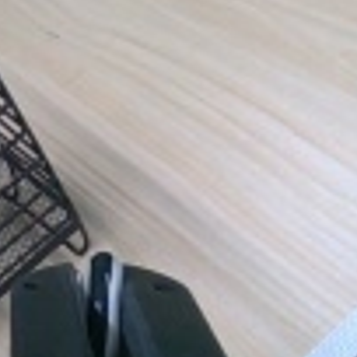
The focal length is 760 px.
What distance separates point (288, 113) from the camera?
0.412 m

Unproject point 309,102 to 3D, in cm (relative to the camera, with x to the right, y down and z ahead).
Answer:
(6.3, -3.7, 41.3)

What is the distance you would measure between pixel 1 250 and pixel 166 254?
3.53 inches

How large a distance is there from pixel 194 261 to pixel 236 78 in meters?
0.115

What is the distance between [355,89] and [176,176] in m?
0.097

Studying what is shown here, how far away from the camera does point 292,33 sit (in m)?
0.447

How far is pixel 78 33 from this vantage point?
0.495 metres

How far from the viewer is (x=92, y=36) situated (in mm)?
490

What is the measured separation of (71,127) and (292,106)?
122 millimetres

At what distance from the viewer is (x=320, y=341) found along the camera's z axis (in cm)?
33.2

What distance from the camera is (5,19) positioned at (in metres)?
0.525

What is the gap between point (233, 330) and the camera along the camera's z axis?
13.53 inches

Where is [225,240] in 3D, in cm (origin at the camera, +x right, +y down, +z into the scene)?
(2.1, 3.0, 37.5)

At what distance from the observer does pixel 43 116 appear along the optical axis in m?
0.457

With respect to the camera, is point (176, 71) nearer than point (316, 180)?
No

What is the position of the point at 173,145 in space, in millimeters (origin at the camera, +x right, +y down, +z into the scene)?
(-4, -17, 419)

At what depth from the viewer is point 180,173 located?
1.332ft

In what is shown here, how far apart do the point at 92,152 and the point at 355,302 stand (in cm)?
16.5

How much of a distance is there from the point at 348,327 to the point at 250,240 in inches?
2.46
